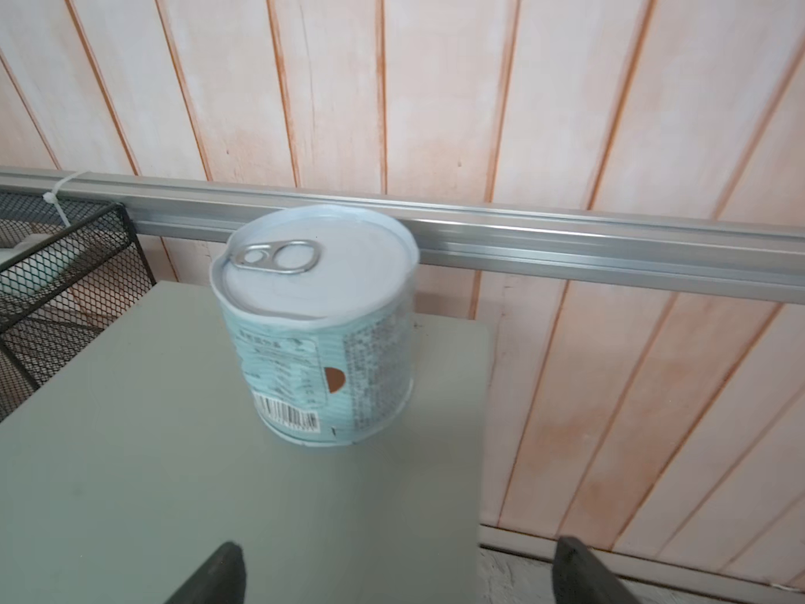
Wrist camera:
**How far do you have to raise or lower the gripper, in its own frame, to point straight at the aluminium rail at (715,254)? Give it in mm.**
The up/down offset of the aluminium rail at (715,254) from the tool axis, in the gripper frame, is 31 mm up.

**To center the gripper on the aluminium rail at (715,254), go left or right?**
For alignment with the aluminium rail at (715,254), the direction of travel is right.

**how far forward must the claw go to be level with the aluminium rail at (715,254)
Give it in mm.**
Projected onto the approach axis, the distance from the fingertips to the aluminium rail at (715,254) comes to 151 mm.

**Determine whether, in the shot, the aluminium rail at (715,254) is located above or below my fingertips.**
In the shot, the aluminium rail at (715,254) is above the fingertips.

